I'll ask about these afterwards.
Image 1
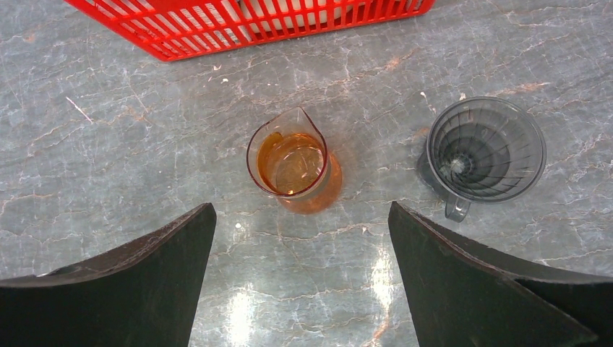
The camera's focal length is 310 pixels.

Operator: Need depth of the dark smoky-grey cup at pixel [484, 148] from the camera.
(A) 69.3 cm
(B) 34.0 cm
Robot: (B)
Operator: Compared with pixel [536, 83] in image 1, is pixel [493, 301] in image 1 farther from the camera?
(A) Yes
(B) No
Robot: (B)
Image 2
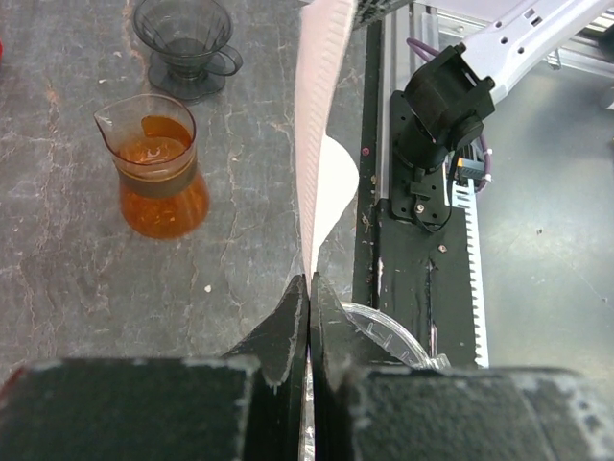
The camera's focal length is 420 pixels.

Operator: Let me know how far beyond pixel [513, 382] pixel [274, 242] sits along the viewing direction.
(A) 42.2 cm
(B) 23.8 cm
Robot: (A)
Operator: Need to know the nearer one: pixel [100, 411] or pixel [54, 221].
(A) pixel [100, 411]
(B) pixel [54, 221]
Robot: (A)
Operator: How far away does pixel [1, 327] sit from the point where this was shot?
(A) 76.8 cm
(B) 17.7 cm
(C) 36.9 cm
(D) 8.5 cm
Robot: (C)
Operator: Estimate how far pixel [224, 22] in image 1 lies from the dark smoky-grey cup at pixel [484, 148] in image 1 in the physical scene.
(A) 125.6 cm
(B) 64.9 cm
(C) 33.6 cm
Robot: (C)
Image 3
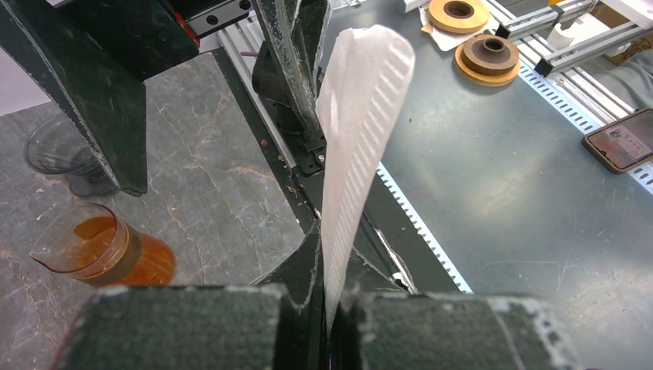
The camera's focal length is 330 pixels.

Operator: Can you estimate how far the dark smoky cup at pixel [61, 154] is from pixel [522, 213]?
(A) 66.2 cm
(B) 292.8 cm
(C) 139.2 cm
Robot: (A)
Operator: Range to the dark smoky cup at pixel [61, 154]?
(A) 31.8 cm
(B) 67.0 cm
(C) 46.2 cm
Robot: (C)
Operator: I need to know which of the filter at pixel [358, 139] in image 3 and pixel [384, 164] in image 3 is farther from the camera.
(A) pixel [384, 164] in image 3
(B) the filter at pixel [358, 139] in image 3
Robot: (A)
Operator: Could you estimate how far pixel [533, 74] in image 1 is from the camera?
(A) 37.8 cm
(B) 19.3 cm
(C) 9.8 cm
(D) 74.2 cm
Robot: (A)
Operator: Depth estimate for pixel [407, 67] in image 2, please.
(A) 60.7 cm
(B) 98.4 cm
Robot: (A)
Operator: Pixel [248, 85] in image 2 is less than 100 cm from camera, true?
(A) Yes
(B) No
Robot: (A)
